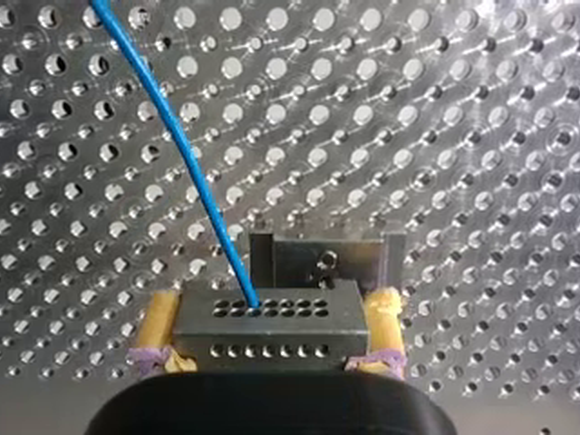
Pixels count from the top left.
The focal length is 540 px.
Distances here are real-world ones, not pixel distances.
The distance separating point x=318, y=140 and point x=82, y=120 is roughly 11cm.
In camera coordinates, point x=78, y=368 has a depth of 31cm.
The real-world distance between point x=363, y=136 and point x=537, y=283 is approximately 12cm.
